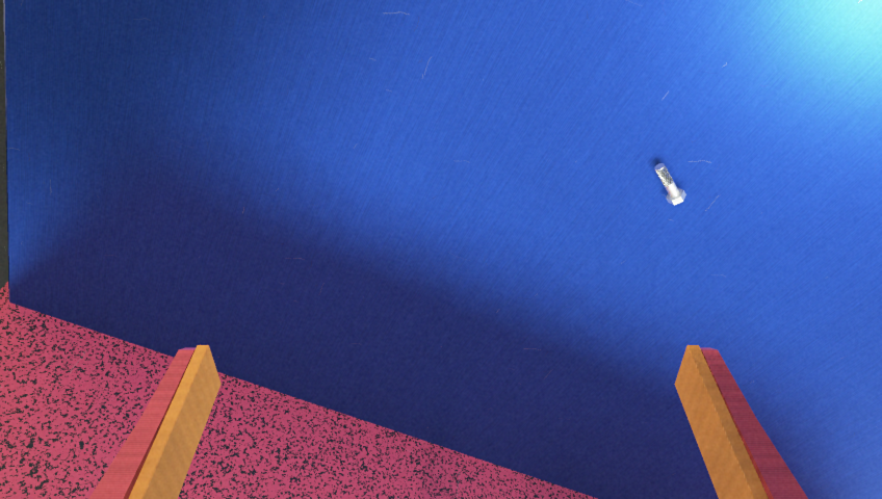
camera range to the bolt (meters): 0.357
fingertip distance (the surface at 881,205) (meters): 0.352
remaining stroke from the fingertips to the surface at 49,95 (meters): 0.256
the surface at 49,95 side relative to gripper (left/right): left
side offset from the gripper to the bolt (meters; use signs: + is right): 0.129
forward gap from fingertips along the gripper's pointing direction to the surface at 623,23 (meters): 0.228
